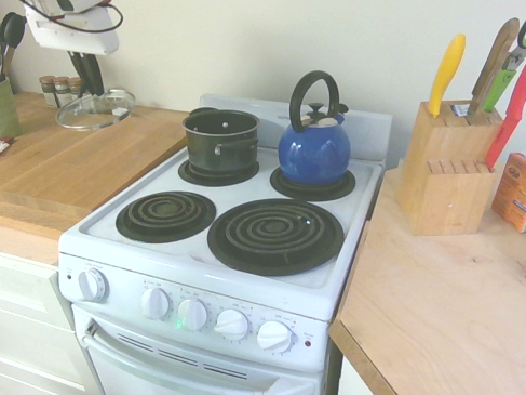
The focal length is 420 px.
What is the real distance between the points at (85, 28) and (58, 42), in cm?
9.6
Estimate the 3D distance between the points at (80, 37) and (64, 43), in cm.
5.7
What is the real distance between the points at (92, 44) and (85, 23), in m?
0.039
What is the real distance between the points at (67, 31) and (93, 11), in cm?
8.4
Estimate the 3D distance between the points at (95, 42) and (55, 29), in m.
0.100
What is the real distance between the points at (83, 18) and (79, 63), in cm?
12.6
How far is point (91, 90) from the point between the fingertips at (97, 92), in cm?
1.4
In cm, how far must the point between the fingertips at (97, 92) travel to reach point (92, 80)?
3.7
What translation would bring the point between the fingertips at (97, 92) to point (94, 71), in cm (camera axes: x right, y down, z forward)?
1.0, -2.9, -3.9
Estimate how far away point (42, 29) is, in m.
0.817
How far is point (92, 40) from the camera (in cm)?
77.1
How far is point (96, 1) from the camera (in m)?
0.740
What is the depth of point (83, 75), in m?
0.860
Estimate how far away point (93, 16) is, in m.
0.738
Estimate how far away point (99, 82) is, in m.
0.876
